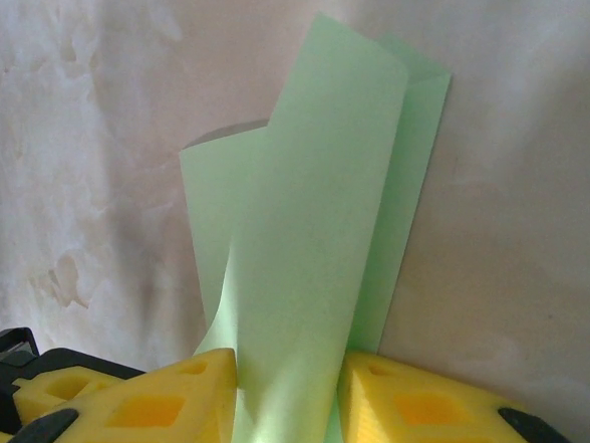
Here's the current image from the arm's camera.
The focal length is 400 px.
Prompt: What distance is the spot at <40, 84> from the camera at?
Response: around 0.180 metres

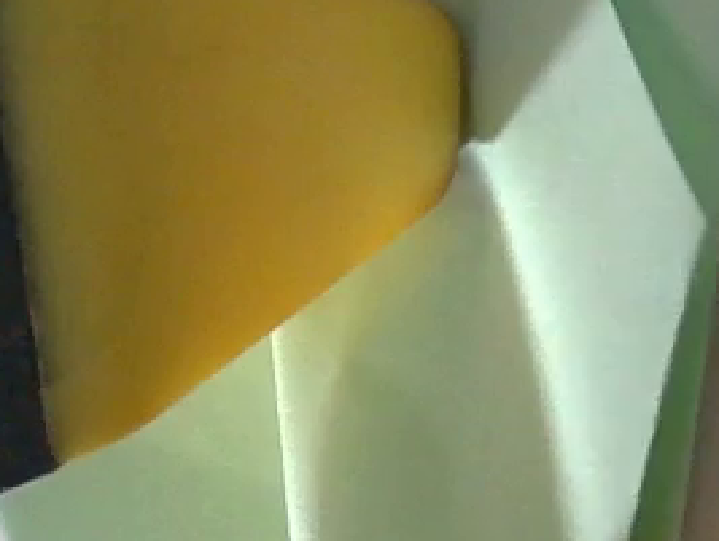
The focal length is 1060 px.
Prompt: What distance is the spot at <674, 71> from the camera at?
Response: around 0.075 metres

